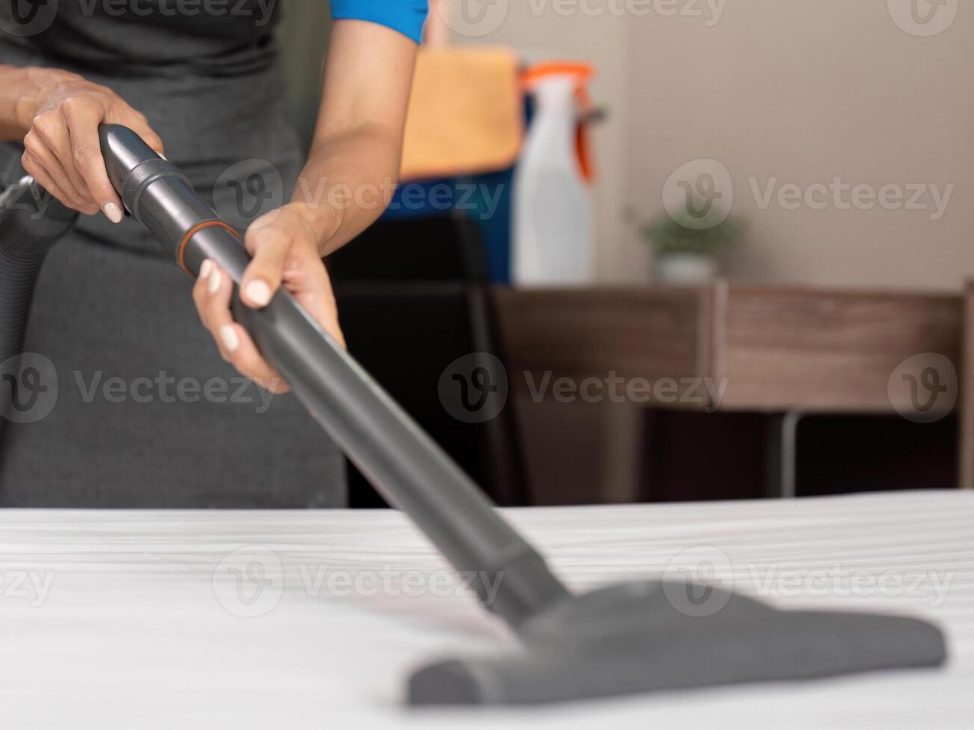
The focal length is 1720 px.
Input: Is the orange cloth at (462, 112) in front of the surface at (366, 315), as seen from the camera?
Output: no
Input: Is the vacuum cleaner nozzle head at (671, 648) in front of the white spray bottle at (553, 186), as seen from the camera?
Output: yes
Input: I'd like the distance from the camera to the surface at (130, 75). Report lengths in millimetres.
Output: The camera is 1424 millimetres from the surface at (130, 75).
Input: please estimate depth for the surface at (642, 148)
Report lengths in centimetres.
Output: It's about 264.3 centimetres away.
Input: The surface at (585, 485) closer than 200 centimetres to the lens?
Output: no
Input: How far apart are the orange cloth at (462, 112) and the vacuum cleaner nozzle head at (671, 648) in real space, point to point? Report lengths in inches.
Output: Around 63.4 inches, point to point.
